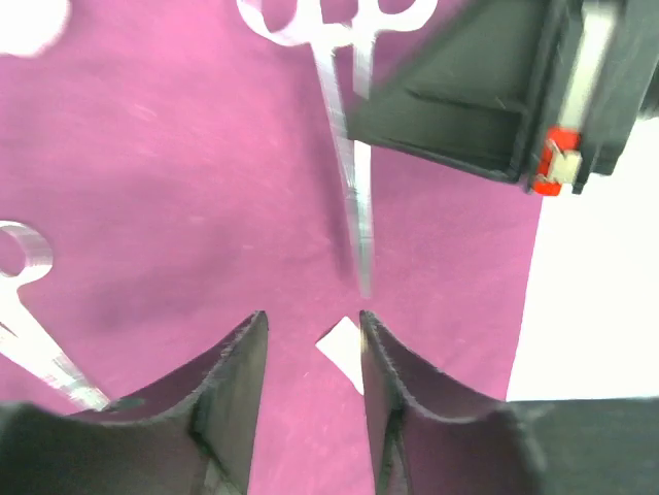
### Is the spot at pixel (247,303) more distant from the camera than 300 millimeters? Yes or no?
No

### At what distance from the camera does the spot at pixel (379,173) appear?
227 millimeters

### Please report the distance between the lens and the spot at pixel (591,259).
313 millimeters

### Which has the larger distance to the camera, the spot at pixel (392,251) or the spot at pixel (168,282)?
The spot at pixel (392,251)

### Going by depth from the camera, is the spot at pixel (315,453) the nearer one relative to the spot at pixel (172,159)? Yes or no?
No

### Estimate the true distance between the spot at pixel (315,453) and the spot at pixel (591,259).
253 millimeters

